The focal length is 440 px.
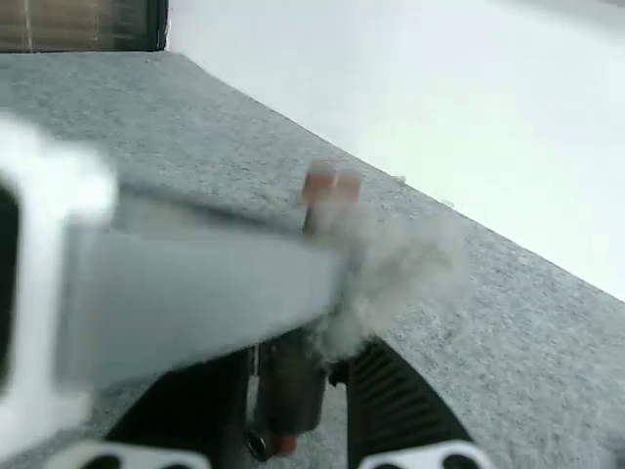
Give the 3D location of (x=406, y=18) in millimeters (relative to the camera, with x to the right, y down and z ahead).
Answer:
(81, -213, 435)

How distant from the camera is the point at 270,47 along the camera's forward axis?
0.546 m

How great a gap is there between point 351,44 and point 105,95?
0.281 meters

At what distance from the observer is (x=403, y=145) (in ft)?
1.579

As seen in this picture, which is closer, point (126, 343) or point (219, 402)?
point (126, 343)

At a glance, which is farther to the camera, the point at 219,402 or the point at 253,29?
the point at 253,29

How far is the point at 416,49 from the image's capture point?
1.440 feet

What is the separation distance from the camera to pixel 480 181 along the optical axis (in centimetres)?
44.3

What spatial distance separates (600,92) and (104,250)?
411 mm

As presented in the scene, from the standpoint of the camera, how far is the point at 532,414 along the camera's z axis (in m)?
0.269

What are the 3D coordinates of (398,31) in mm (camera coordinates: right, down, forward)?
(74, -204, 444)

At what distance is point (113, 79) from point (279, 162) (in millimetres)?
254

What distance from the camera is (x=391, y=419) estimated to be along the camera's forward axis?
0.087m

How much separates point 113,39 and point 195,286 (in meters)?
0.751

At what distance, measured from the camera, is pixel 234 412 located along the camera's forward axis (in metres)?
0.088

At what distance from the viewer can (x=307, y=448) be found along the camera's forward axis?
8.50 inches

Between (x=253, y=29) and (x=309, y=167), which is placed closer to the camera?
(x=309, y=167)

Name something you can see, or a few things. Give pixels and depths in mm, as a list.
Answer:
- dark sleeve (291,377): 116 mm
